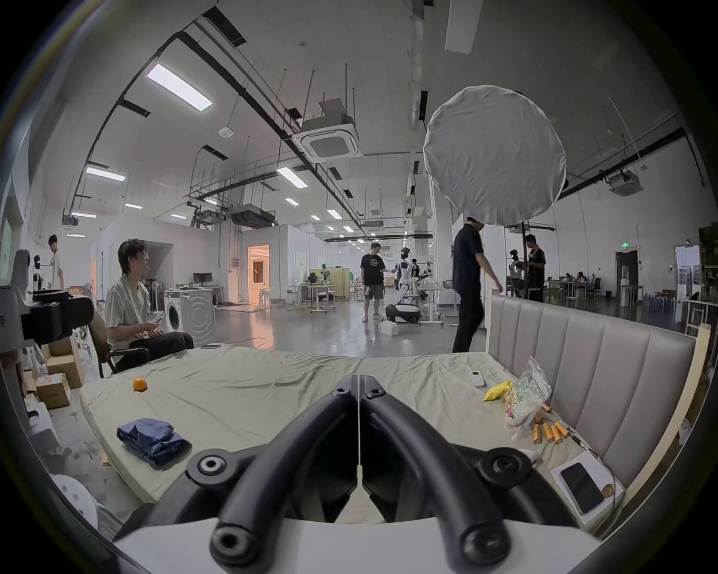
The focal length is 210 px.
the depth at the spot at (279, 235) in centimetres?
736

What distance separates the spot at (226, 203) from the camera in centimetres?
688

Locate the bed with one point. Not visible? Then just say "null".
(253, 391)

